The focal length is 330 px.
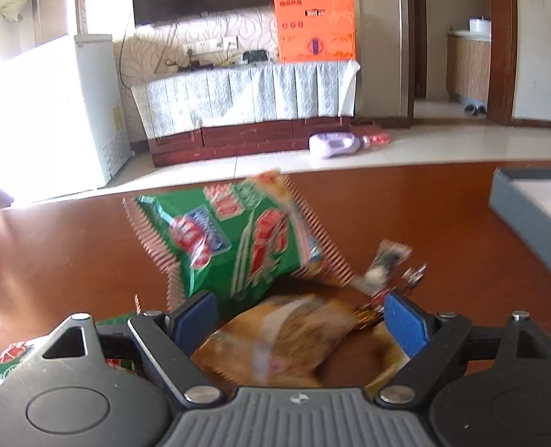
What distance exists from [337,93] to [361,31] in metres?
0.619

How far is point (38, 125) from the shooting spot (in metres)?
1.459

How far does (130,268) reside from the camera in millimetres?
279

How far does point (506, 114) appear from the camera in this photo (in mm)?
2193

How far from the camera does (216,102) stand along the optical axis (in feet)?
5.618

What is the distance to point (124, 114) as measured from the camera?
6.754 ft

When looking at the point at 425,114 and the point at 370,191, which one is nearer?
the point at 370,191

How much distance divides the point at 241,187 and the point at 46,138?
1.882 meters

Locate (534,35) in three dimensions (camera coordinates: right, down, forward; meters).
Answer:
(2.163, -1.608, 1.797)

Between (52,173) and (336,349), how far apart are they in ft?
6.622

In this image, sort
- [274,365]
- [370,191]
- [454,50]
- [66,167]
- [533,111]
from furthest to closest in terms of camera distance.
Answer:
[454,50]
[533,111]
[66,167]
[370,191]
[274,365]

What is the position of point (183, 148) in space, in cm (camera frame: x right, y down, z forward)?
(-54.4, -43.7, 185.9)

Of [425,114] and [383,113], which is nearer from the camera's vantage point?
[383,113]

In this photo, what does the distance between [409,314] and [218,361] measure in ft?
0.348

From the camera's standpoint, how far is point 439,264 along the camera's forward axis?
24.3 cm

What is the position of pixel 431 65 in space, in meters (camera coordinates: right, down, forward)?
(1.738, -1.791, 3.124)

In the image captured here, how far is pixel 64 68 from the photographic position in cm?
132.1

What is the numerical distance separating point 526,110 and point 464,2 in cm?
163.7

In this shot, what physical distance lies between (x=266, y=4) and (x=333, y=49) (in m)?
0.601

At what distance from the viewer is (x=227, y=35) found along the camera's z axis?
1.887 meters

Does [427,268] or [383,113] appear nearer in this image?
[427,268]

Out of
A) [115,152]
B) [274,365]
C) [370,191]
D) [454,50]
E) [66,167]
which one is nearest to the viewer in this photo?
[274,365]

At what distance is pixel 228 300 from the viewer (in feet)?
0.642
